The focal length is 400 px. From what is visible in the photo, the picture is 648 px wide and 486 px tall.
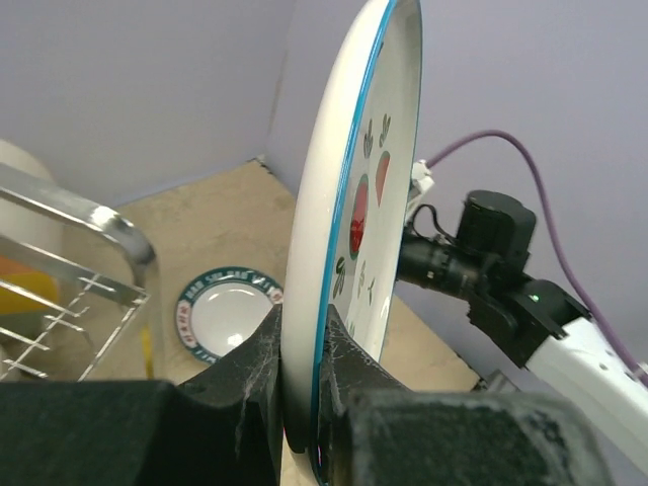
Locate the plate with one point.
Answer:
(349,212)

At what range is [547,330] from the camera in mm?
342

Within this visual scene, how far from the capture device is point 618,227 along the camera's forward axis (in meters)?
0.531

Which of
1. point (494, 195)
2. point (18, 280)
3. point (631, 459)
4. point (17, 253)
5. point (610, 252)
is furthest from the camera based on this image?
point (610, 252)

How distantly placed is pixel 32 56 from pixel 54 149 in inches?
5.74

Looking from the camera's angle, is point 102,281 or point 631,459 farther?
point 631,459

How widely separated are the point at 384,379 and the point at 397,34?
0.147m

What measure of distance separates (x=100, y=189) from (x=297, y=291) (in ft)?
2.520

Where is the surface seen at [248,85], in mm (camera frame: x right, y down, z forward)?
(-169, -337, 820)

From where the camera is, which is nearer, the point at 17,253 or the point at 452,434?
the point at 452,434

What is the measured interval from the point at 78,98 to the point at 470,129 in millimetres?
609

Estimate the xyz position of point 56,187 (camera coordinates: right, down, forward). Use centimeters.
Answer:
(-18.1, -3.9, 25.8)

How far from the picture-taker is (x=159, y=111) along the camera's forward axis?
70.9cm

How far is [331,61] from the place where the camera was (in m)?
0.762

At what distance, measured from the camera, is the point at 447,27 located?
1.933 feet

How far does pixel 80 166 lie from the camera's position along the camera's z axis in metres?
0.669

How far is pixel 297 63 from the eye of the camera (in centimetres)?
82.7

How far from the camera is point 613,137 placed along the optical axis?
0.498m
